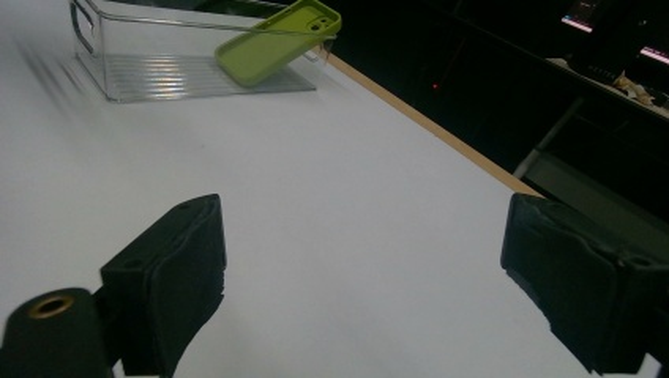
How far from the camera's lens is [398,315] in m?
0.220

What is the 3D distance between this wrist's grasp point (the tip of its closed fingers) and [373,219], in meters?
0.177

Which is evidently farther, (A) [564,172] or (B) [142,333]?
(A) [564,172]

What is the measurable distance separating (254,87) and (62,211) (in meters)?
0.244

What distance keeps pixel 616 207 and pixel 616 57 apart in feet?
2.388

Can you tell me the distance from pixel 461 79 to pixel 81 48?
5.847ft

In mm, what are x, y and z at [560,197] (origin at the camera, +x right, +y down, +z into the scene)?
(1032, 34, 1539)

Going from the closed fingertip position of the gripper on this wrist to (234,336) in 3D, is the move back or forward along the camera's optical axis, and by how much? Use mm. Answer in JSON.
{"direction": "forward", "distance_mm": 63}

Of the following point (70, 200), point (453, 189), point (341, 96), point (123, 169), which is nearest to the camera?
point (70, 200)

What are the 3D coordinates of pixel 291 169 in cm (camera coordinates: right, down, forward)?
(-3.7, -1.8, 30.3)

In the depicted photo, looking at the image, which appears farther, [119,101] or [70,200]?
[119,101]

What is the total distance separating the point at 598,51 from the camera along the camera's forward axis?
3.207 feet

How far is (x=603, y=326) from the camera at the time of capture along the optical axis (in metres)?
0.065

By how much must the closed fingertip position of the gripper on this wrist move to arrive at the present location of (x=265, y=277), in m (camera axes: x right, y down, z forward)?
(-0.050, 0.045, 0.096)

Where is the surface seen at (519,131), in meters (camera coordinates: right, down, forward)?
(0.830, -0.261, 1.513)

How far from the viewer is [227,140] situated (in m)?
0.303

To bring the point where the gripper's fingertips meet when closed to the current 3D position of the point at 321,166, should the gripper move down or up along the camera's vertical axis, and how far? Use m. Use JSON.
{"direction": "up", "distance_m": 0.031}

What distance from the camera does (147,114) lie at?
295 mm

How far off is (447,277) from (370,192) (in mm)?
99

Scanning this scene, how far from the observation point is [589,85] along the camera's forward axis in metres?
0.940

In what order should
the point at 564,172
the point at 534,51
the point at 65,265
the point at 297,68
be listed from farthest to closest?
the point at 564,172
the point at 534,51
the point at 297,68
the point at 65,265

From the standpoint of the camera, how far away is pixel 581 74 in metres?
1.011

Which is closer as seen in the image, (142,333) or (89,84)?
(142,333)

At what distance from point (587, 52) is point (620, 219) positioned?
2.629 ft

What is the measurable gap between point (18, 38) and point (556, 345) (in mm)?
527

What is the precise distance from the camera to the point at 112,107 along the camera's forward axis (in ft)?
0.941

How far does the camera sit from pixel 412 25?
141.1cm
